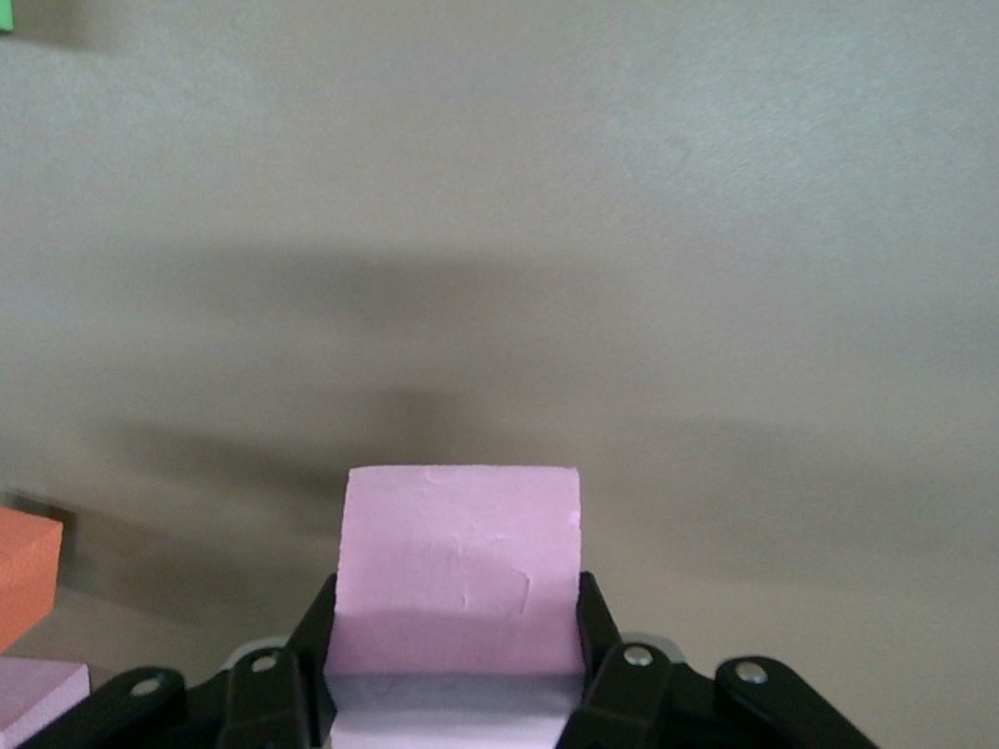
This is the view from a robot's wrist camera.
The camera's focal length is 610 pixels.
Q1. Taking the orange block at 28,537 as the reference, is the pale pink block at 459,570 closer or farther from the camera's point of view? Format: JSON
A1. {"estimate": "closer"}

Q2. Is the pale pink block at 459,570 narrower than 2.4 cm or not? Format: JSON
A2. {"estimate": false}

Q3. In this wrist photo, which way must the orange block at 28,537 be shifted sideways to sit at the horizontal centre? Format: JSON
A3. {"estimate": "right"}

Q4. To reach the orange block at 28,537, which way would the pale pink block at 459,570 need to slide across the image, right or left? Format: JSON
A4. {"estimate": "left"}

